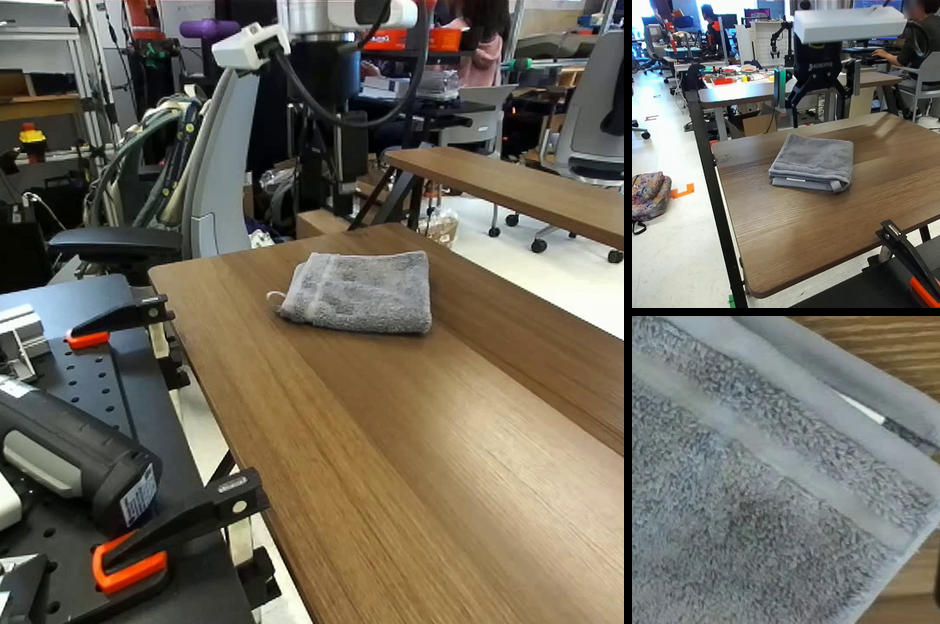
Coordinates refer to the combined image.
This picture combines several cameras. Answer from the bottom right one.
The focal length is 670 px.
[request] How far does the cloth at (667,467) lie from the point of view of this shot (inches)? Answer in a sentence.
[reply] Its depth is about 10.9 inches.
[request] Next, the distance between the spot at (635,518) and the cloth at (667,467). (in inches) Answer in a sentence.
[reply] It's about 1.1 inches.
[request] For this image, determine the depth of the spot at (910,443). (in inches) Answer in a sentence.
[reply] Its depth is about 11.0 inches.
[request] Does the gap between the lens and the spot at (635,518) exceed 8 inches? Answer yes or no.
[reply] Yes
[request] How far is it from the spot at (922,496) over to the spot at (749,513) (inches)? Tell me briefly.
[reply] Best guess: 2.7 inches.
[request] How far off is the spot at (930,575) from whoever took this picture (inches)? Answer in a sentence.
[reply] It's roughly 12.5 inches from the lens.
[request] Guess how far the spot at (734,604) is from the lens. (in inches) Tell me briefly.
[reply] Approximately 11.7 inches.
[request] I'd like the distance from the camera to the spot at (834,526). (in inches) Tell me briefly.
[reply] Close to 11.2 inches.
